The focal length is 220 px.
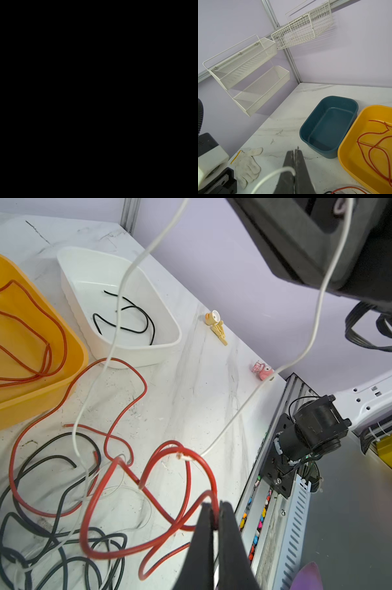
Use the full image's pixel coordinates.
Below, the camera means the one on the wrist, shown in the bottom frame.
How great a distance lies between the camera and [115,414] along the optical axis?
35.5cm

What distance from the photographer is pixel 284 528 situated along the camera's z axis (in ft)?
1.220

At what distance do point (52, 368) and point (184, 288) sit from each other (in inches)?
18.05

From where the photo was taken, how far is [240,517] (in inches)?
13.73

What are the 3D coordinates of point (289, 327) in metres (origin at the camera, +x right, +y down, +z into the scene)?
(0.288, -0.191, 0.646)

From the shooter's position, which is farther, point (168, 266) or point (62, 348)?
point (168, 266)

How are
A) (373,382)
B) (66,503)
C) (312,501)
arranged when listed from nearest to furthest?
(66,503), (373,382), (312,501)

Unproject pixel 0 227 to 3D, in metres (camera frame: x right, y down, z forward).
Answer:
(-0.379, -0.305, 0.468)

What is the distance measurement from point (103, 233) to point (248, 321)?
0.474 m

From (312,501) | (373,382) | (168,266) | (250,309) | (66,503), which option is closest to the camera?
(66,503)

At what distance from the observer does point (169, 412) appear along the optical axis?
0.402 meters

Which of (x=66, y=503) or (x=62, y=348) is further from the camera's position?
(x=62, y=348)

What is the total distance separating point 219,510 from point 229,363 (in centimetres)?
50.3

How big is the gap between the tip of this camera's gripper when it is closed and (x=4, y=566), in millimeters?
246

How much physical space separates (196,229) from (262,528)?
74.3cm

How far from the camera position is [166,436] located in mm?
372

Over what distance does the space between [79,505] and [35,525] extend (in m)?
0.039

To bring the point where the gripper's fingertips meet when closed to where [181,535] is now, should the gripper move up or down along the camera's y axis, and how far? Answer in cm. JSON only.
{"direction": "down", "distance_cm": 12.6}

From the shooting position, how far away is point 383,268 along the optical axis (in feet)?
0.253

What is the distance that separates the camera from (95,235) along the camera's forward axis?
611mm

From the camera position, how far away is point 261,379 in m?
0.583

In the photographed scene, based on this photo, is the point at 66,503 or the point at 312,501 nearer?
the point at 66,503

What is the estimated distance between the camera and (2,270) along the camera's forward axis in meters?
0.348

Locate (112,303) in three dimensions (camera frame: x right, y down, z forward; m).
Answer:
(-0.174, -0.180, 0.488)

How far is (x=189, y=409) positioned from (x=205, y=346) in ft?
0.655

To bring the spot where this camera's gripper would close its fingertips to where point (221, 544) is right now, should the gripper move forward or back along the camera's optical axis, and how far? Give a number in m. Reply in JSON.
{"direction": "back", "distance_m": 0.025}

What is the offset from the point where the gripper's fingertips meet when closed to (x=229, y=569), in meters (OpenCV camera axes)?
(0.001, -0.005, -0.033)
